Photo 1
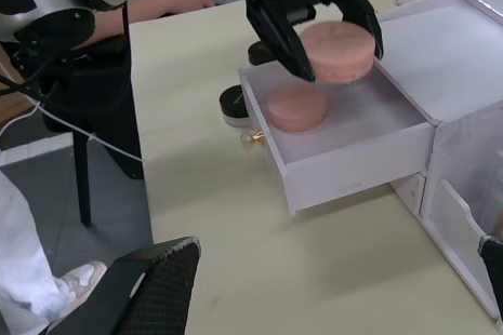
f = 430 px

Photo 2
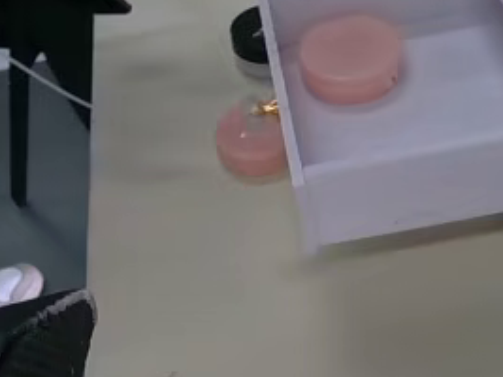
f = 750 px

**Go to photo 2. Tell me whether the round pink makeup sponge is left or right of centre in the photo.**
right

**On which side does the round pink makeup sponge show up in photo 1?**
right

